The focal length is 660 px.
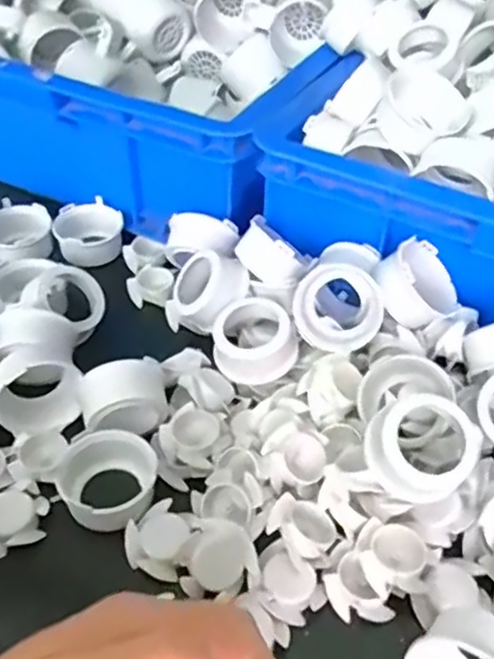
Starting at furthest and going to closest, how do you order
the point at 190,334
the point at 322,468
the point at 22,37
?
the point at 22,37
the point at 190,334
the point at 322,468

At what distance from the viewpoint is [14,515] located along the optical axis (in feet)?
1.163

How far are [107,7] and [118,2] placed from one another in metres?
0.016

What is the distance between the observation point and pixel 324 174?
424 mm

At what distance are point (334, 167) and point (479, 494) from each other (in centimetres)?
21.6

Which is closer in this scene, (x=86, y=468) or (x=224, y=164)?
(x=86, y=468)

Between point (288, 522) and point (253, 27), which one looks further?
point (253, 27)

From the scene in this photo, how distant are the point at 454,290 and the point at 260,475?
177 mm

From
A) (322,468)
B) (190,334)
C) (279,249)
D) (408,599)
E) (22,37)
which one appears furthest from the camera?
(22,37)

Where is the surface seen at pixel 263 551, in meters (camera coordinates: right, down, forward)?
(0.009, 0.118, 0.348)

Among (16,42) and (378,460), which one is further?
(16,42)

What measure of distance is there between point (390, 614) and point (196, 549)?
4.08 inches

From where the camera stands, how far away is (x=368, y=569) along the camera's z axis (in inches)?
12.91

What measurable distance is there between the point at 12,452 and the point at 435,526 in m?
0.241

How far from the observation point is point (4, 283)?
484 mm

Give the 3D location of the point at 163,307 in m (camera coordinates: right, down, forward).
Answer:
(-0.061, -0.016, 0.481)

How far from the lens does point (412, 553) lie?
335 mm

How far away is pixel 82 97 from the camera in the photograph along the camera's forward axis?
1.568ft

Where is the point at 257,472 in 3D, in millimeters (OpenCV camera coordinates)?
(6, 79, 361)

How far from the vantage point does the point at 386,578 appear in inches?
12.80

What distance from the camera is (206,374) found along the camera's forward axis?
413 millimetres

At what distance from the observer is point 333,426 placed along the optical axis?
1.275 feet

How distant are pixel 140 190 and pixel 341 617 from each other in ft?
1.131
